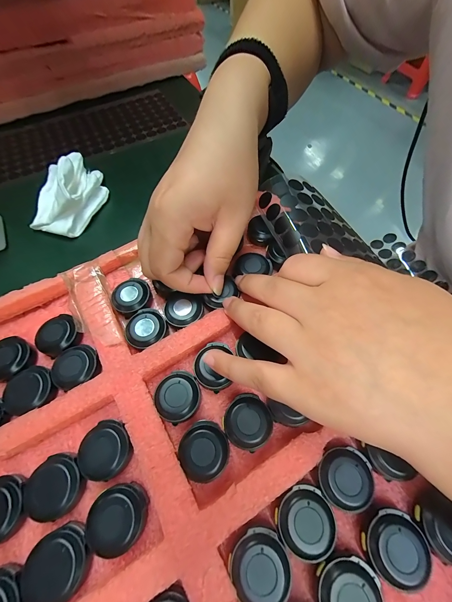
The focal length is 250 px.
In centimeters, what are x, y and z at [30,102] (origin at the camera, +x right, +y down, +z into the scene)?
(-28.0, -28.5, 36.1)

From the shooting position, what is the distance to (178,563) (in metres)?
0.12

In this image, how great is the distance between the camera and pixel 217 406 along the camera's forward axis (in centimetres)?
16.7

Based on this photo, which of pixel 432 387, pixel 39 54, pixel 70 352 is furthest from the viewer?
pixel 39 54

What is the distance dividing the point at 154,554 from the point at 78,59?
0.54 m

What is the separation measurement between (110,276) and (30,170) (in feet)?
1.13

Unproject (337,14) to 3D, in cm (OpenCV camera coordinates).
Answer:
(9.3, -23.9, 21.0)

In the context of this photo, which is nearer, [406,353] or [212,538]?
[406,353]

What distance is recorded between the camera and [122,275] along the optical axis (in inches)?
8.64

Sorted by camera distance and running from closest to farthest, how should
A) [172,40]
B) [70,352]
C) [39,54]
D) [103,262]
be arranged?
[70,352], [103,262], [39,54], [172,40]

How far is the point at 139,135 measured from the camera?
0.34 metres

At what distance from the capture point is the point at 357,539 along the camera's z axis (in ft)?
0.43

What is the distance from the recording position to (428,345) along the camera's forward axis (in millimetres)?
103

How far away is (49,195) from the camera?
10.24 inches

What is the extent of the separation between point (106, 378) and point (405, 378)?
0.542 feet

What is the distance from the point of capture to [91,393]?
16.1 centimetres

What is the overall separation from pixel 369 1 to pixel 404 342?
0.861 ft

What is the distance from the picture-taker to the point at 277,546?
0.409 feet

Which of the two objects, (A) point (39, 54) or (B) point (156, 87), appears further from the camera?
(B) point (156, 87)

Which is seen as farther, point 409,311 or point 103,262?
point 103,262

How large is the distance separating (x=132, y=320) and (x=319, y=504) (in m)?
0.16

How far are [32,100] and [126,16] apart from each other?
17.5 cm

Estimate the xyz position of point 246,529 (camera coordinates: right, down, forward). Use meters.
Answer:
(0.010, 0.118, 0.130)
